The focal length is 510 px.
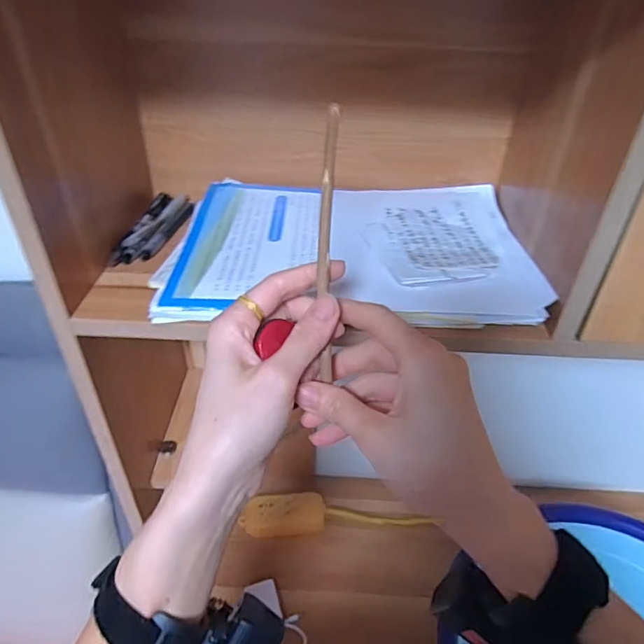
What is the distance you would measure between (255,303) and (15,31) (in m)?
0.227

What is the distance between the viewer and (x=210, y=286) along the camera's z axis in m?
0.403

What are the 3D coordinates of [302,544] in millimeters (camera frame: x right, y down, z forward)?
(-30, 350, 796)

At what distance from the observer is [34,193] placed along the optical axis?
1.119 ft

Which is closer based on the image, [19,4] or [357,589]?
[19,4]

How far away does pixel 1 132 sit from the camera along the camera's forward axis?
12.03 inches

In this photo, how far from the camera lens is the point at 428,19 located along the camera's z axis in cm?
47.5

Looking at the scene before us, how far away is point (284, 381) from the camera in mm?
260

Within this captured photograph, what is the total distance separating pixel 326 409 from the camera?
0.284 meters

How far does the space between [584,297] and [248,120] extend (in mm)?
362

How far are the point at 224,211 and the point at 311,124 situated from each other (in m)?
0.134

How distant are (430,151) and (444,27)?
0.115 meters

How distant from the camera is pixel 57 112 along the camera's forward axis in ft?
1.194

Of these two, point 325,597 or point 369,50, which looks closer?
point 369,50

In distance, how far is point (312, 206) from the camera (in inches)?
19.88

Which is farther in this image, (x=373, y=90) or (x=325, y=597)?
(x=325, y=597)

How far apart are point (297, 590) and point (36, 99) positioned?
69.2cm

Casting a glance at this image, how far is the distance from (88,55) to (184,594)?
0.395 meters

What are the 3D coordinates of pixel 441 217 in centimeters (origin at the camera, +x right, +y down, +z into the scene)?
(11.1, -9.8, 47.3)

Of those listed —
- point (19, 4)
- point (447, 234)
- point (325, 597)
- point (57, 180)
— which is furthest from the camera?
point (325, 597)

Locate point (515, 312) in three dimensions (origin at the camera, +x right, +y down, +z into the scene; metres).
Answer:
(0.144, -0.007, 0.377)

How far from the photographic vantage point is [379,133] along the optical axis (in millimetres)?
538

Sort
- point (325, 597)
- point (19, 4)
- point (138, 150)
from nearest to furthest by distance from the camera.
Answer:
point (19, 4) < point (138, 150) < point (325, 597)
